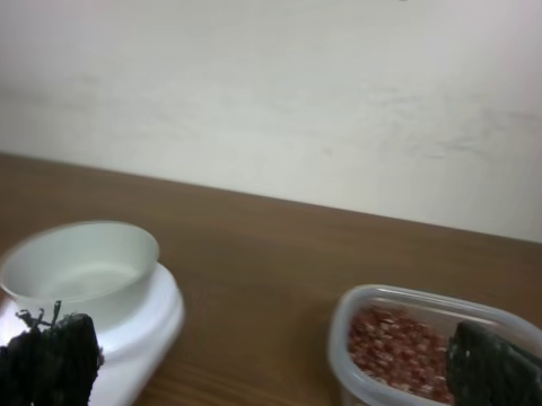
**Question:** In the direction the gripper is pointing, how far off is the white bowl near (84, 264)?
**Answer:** For the fingertips to be even with the white bowl near (84, 264), the arm must advance 9.0 inches.

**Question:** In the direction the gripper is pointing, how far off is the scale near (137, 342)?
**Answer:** For the fingertips to be even with the scale, the arm must advance 5.9 inches.

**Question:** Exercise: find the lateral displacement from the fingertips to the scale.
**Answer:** The lateral move that lines the hand up with the scale is 4.5 inches left.

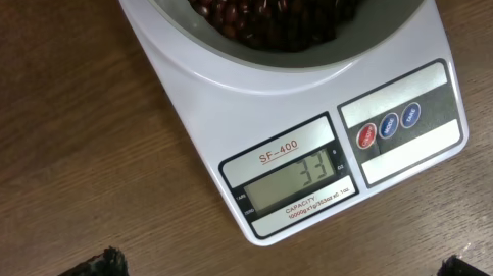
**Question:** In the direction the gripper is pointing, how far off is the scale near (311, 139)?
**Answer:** For the fingertips to be even with the scale, the arm must advance 4.0 inches.

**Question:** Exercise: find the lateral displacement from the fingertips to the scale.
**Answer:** The lateral move that lines the hand up with the scale is 0.5 inches right.

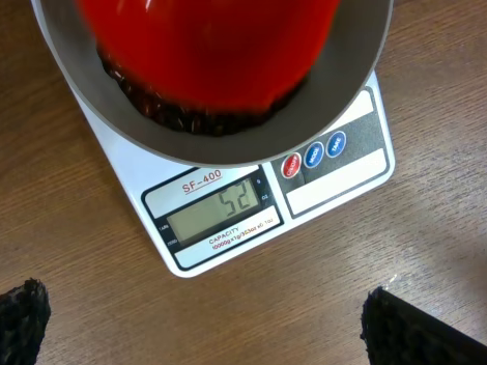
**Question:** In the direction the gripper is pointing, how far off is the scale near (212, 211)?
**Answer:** For the fingertips to be even with the scale near (212, 211), the arm must advance 3.8 inches.

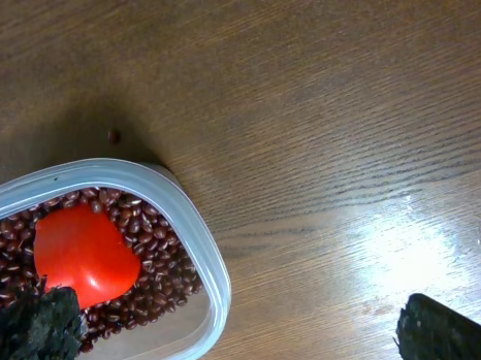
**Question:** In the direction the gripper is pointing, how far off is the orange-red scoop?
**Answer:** For the fingertips to be even with the orange-red scoop, the arm must advance 2.6 inches.

